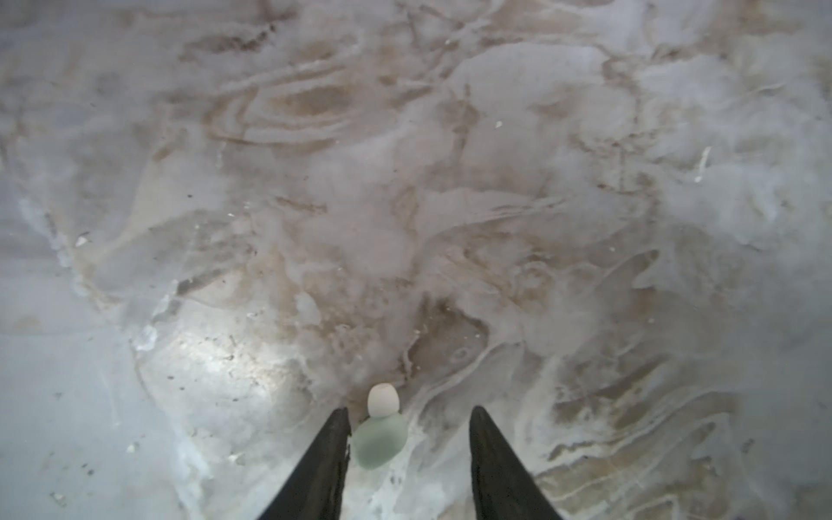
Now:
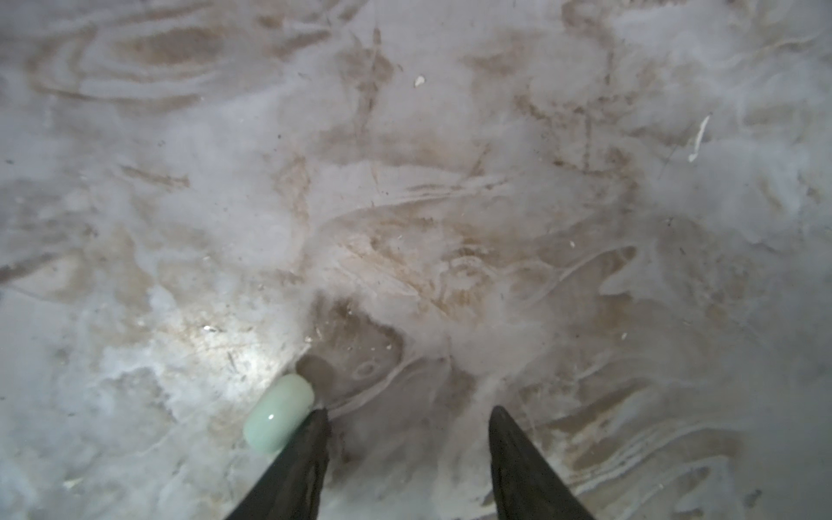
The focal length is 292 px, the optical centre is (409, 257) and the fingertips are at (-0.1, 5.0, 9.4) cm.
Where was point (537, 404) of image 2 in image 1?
[588, 377]
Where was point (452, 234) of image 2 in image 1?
[524, 244]
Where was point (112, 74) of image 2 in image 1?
[269, 124]
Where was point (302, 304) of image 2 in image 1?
[412, 303]
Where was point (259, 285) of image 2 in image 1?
[380, 289]
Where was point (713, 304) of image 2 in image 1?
[715, 293]
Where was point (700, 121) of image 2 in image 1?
[702, 151]
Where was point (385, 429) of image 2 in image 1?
[475, 401]
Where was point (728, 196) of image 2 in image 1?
[724, 208]
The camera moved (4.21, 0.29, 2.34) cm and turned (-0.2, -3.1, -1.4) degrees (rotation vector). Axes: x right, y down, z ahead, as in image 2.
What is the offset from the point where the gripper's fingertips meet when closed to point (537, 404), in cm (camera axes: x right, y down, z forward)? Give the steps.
In image 1: (588, 377)
Lens distortion: small
Corrected for the turn = (588, 377) rotated by (0.2, 3.1, 1.4) degrees = (607, 385)
Parallax in x = 607 − 537 = 70 px
Pixels from centre = 607 − 409 = 198 px
Depth = (focal length × move right − pixels from centre × move ahead) ÷ parallax = (292 × 4.21 − 198 × 2.34) ÷ 70 = (1229.32 − 463.32) ÷ 70 = 766 ÷ 70 = 10.9 cm
Right of the camera ≈ 4.9 cm
Down from the camera ≈ 5.2 cm
Offset = (right, down, depth) − fingertips = (4.9, 5.2, 10.9) − (-0.1, 5.0, 9.4) = (5.0, 0.2, 1.5) cm
Would closing now pinch that exact spot? maybe
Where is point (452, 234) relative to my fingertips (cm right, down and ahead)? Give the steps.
In image 1: (524, 244)
Lens distortion: small
Corrected for the turn = (524, 244) rotated by (0.2, 3.1, 1.4) degrees = (543, 246)
Parallax in x = 543 − 452 = 91 px
Pixels from centre = 543 − 409 = 134 px
Depth = (focal length × move right − pixels from centre × move ahead) ÷ parallax = (292 × 4.21 − 134 × 2.34) ÷ 91 = (1229.32 − 313.56) ÷ 91 = 915.76 ÷ 91 = 10.1 cm
Right of the camera = (x − centre x) × depth ÷ focal length = (452 − 409) × 10.1 ÷ 292 = 1.5 cm
Down from the camera = (y − centre y) × depth ÷ focal length = (234 − 257) × 10.1 ÷ 292 = -0.8 cm
Offset = (right, down, depth) − fingertips = (1.5, -0.8, 10.1) − (-0.1, 5.0, 9.4) = (1.6, -5.8, 0.7) cm
Would closing now pinch that exact spot? no
